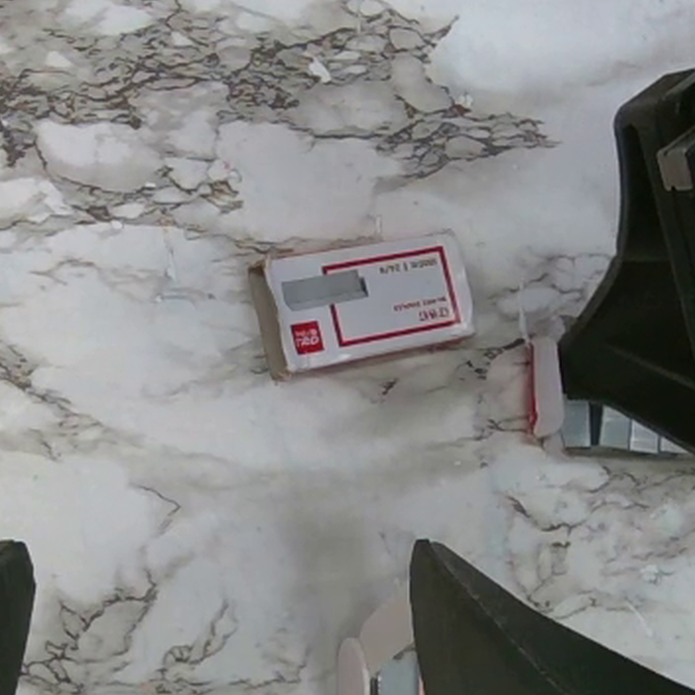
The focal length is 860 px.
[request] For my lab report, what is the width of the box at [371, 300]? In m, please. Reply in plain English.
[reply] About 0.04 m across.
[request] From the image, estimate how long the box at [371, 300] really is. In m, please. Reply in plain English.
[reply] I make the box at [371, 300] about 0.07 m.
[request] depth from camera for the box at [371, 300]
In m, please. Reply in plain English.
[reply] I'd estimate 0.28 m.
